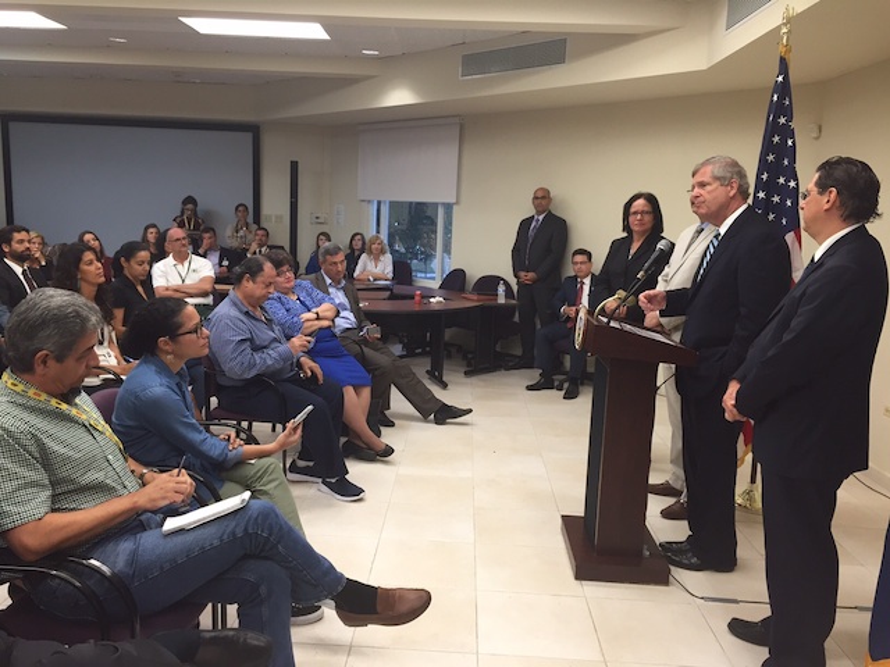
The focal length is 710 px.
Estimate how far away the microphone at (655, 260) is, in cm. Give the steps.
Edge pixels: (668, 239), (641, 280)
Actual span parallel to the image plane: about 19.5 cm
Span in the image = sqrt((668 - 641)^2 + (280 - 239)^2) = 49 px
Distance from the camera = focal length * actual span / span in the image = 710 * 19.5 / 49 = 282.6 cm
